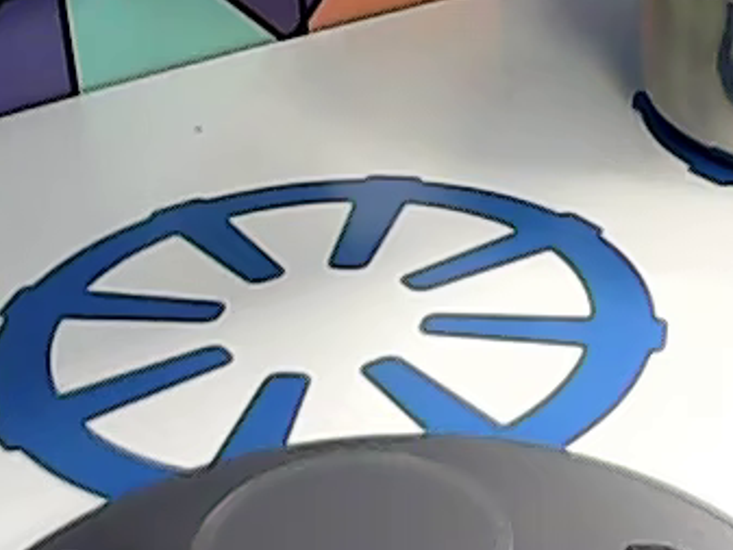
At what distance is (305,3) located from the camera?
0.34 metres

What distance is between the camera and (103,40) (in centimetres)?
31.9

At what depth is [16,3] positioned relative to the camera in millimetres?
306

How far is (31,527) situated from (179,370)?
3.9 cm

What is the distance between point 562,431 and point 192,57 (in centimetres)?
18.0

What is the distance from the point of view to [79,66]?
1.046ft

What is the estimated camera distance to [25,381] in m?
0.21

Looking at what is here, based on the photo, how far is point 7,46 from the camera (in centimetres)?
30.8

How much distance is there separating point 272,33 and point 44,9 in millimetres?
56

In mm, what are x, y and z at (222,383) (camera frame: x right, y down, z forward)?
(-20, 15, 200)

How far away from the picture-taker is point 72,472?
0.599 ft

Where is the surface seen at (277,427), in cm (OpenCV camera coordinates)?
(-1.2, 2.0, 18.8)

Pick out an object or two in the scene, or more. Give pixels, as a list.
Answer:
- central knob (351, 540)
- dark-gray lid (616, 509)

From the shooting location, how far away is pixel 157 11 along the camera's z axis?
0.32m
